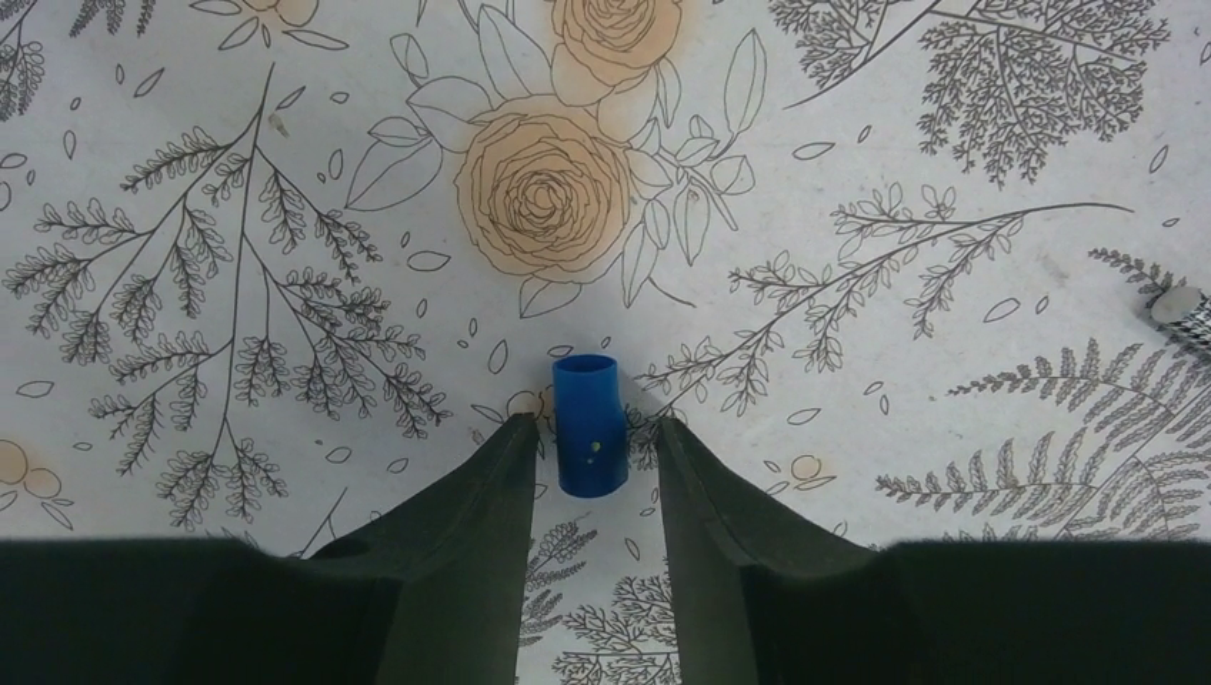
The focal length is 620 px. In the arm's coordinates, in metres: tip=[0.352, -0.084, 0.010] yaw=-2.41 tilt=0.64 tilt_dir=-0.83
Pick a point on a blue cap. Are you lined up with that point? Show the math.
Blue cap: at (590, 420)
Going straight down, the gripper lands at: (599, 426)
Error right in the image ≈ -0.002 m
Error up in the image ≈ 0.004 m
Image right, in the arm's axes = (cos(yaw), sin(yaw)) = (cos(-2.41), sin(-2.41)) = (-0.744, -0.668)
Image up, in the arm's axes = (-sin(yaw), cos(yaw)) = (0.668, -0.744)
Move = error right × image right + error up × image up = -0.002 × (-0.744, -0.668) + 0.004 × (0.668, -0.744) = (0.004, -0.002) m
Target = tip + move = (0.352, -0.084) + (0.004, -0.002) = (0.356, -0.086) m
Distance to move = √(0.004² + (-0.002)²) = 0.004 m
Lined up (within 0.02 m)? 0.004 < 0.02, so yes
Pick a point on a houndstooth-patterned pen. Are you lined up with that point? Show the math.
Houndstooth-patterned pen: at (1183, 306)
Going straight down, the gripper lands at: (599, 426)
Error right in the image ≈ 0.134 m
Error up in the image ≈ 0.031 m
Image right, in the arm's axes = (cos(yaw), sin(yaw)) = (cos(-2.41), sin(-2.41)) = (-0.744, -0.668)
Image up, in the arm's axes = (-sin(yaw), cos(yaw)) = (0.668, -0.744)
Move = error right × image right + error up × image up = 0.134 × (-0.744, -0.668) + 0.031 × (0.668, -0.744) = (-0.079, -0.113) m
Target = tip + move = (0.352, -0.084) + (-0.079, -0.113) = (0.273, -0.197) m
Distance to move = √((-0.079)² + (-0.113)²) = 0.138 m
Lined up (within 0.02 m)? 0.138 ≥ 0.02, so no
